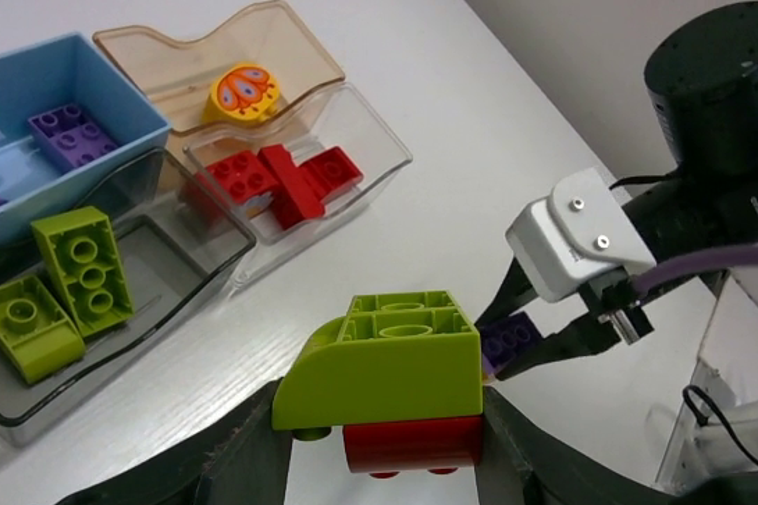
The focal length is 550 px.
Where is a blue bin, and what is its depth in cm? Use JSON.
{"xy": [10, 88], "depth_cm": 30.0}
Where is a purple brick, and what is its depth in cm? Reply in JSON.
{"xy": [73, 141], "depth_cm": 33.1}
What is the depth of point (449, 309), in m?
0.143
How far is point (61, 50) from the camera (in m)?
0.307
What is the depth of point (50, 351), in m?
0.284
